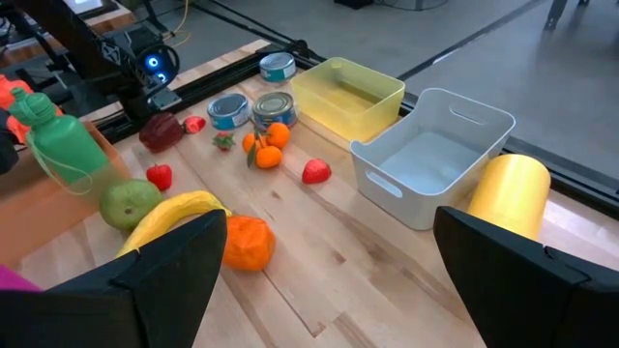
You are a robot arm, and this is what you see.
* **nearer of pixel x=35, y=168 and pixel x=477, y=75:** Pixel x=35, y=168.
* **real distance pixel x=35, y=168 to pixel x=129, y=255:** 2.3 ft.
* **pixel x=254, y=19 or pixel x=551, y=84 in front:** Pixel x=551, y=84.
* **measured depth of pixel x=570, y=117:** 5.9 ft.
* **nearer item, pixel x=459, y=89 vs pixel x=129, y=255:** Pixel x=129, y=255.
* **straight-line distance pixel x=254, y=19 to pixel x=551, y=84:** 9.7 ft.
